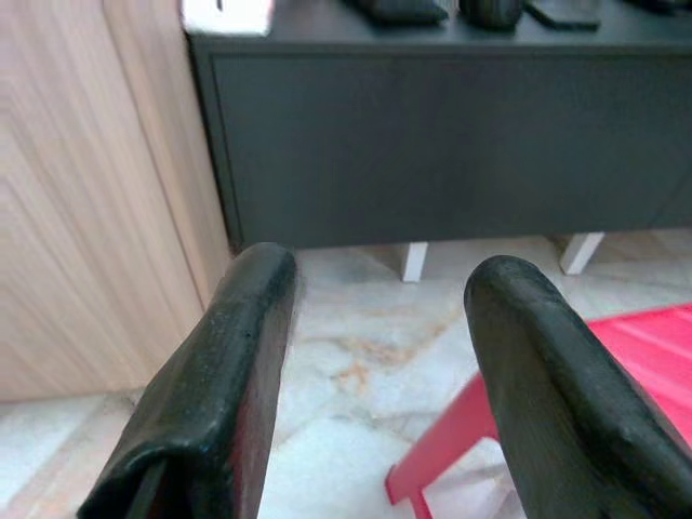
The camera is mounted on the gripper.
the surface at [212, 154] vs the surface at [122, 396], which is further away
surface at [122, 396]

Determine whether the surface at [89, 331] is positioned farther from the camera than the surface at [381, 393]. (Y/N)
N

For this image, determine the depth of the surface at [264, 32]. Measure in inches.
19.5

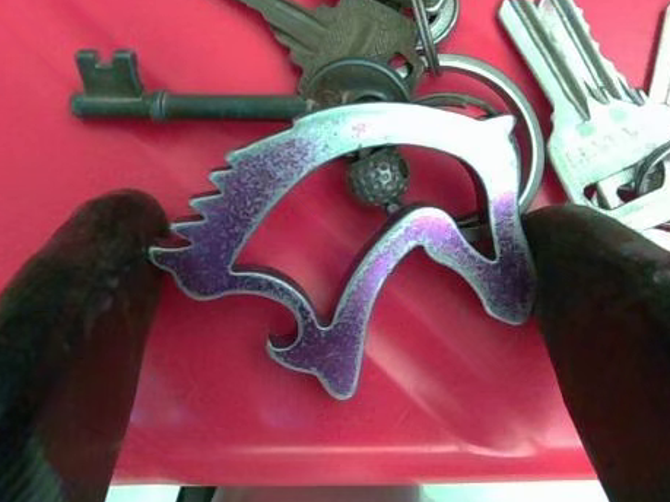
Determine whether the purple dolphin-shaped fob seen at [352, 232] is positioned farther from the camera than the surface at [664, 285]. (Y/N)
Y

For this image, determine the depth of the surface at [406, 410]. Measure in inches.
4.0

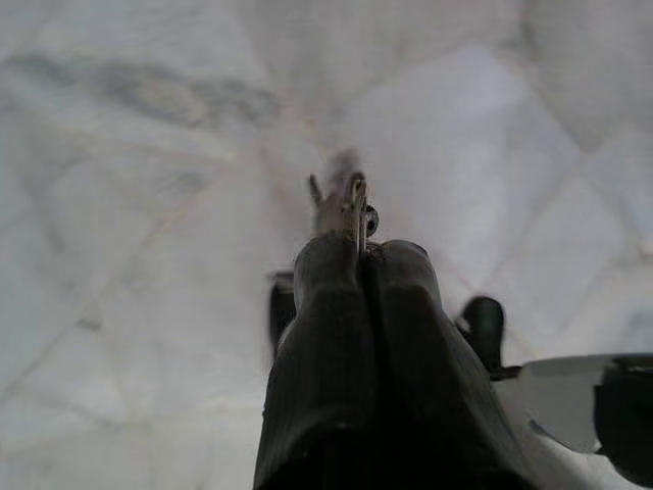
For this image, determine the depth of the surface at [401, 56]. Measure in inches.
24.6

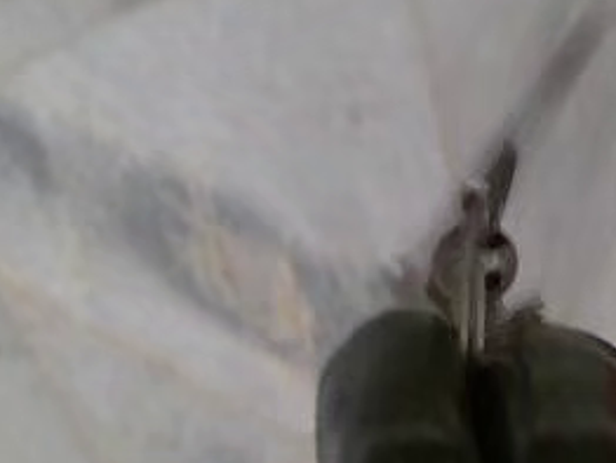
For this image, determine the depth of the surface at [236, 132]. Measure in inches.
25.8

